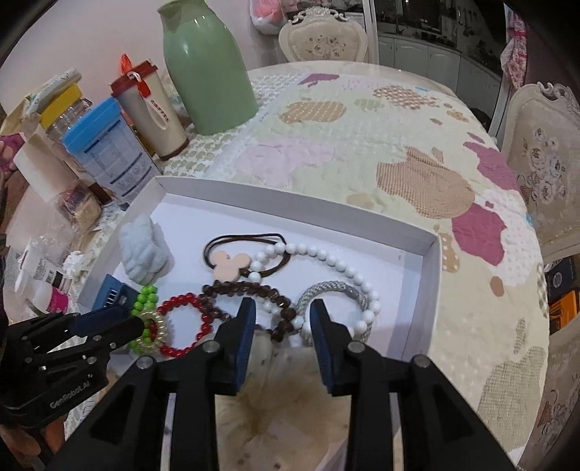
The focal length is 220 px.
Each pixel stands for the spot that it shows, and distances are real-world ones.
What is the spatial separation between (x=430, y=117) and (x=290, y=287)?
382mm

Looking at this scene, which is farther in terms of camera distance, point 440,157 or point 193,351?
point 440,157

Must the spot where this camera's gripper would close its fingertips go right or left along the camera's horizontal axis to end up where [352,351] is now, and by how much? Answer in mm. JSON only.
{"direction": "right", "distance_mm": 26}

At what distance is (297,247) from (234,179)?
13.6 cm

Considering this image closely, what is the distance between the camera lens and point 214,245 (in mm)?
212

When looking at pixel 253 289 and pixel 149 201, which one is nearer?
pixel 253 289

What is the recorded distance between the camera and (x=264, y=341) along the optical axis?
0.133 metres

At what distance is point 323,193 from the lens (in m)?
0.226

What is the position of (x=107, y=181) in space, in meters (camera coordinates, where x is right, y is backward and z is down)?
(-0.255, -0.244, -0.098)

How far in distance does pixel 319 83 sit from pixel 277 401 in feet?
1.854

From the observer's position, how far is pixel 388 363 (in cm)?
7.2

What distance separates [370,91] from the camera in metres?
0.350

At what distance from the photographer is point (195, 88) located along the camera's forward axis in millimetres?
278

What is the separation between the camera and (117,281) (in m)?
0.196

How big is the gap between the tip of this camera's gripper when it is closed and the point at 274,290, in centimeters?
3.3

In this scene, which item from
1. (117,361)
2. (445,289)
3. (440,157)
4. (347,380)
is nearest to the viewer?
(347,380)

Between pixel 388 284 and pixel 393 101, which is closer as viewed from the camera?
pixel 388 284

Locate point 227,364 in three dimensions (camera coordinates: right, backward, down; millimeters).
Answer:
(-20, -74, 44)

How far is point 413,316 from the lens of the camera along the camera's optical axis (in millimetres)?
144

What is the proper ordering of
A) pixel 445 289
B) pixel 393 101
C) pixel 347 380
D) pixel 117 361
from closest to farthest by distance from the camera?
pixel 347 380, pixel 445 289, pixel 117 361, pixel 393 101

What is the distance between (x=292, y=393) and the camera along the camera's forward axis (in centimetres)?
11.3

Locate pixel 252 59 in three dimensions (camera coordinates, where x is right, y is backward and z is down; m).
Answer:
(-0.146, -0.872, -1.021)

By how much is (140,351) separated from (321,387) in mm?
169

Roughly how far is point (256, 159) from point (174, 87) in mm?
247

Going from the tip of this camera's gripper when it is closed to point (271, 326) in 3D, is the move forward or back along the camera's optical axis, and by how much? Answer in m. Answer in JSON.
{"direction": "forward", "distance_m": 0.034}

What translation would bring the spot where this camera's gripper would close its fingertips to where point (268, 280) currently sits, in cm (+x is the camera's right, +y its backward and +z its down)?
(-1.1, -5.7, -0.8)

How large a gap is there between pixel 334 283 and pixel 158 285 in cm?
17.5
